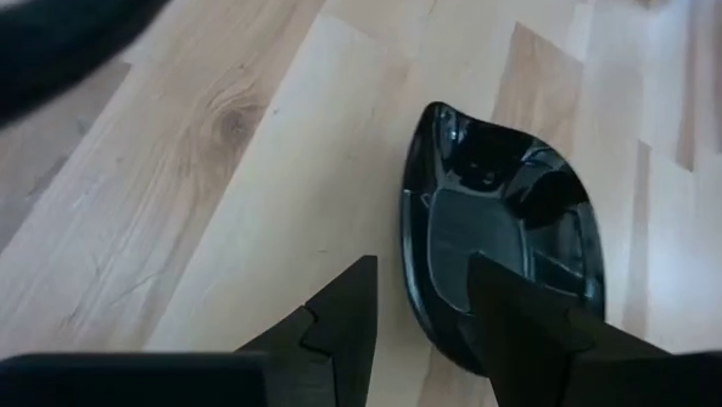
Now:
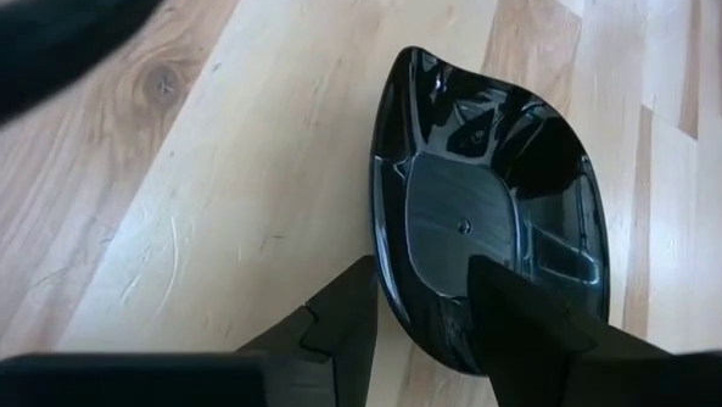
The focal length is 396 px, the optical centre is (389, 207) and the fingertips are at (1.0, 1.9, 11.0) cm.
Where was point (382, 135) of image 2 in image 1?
[411, 173]
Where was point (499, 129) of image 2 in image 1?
[509, 170]
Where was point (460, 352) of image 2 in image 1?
[477, 357]
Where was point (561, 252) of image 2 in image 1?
[561, 273]
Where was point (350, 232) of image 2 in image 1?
[382, 250]
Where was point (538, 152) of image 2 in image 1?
[542, 190]
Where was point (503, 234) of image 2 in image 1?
[512, 257]
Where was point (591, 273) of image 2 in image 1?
[587, 288]
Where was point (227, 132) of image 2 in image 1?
[283, 165]
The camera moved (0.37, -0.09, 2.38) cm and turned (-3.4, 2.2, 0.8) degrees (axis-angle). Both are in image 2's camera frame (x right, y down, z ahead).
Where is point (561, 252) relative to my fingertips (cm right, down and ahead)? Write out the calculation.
Same point in image 1: (561, 273)
Lens distortion: small
Corrected for the turn = (561, 273) rotated by (3.4, -2.2, -0.8) degrees = (543, 246)
Shift in x = 543 - 561 = -18 px
Pixels from centre = 543 - 389 = 154 px
Depth = (focal length * move right - pixels from centre * move ahead) / shift = (396 * 0.37 - 154 * 2.38) / (-18) = (146.52 - 366.52) / (-18) = -220 / (-18) = 12.2 cm
Right of the camera = (x - centre x) * depth / focal length = (561 - 389) * 12.2 / 396 = 5.3 cm
Down from the camera = (y - centre y) * depth / focal length = (252 - 207) * 12.2 / 396 = 1.4 cm
Offset = (right, down, depth) - fingertips = (5.3, 1.4, 12.2) - (1.0, 1.9, 11.0) = (4.3, -0.5, 1.2) cm
Between the fingers? maybe
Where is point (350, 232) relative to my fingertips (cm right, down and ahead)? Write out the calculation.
Same point in image 1: (382, 250)
Lens distortion: small
Corrected for the turn = (382, 250) rotated by (3.4, -2.2, -0.8) degrees = (367, 227)
Shift in x = 367 - 350 = 17 px
Pixels from centre = 367 - 389 = -22 px
Depth = (focal length * move right - pixels from centre * move ahead) / shift = (396 * 0.37 - (-22) * 2.38) / 17 = (146.52 - (-52.36)) / 17 = 198.88 / 17 = 11.7 cm
Right of the camera = (x - centre x) * depth / focal length = (350 - 389) * 11.7 / 396 = -1.2 cm
Down from the camera = (y - centre y) * depth / focal length = (232 - 207) * 11.7 / 396 = 0.7 cm
Offset = (right, down, depth) - fingertips = (-1.2, 0.7, 11.7) - (1.0, 1.9, 11.0) = (-2.2, -1.2, 0.7) cm
Between the fingers? maybe
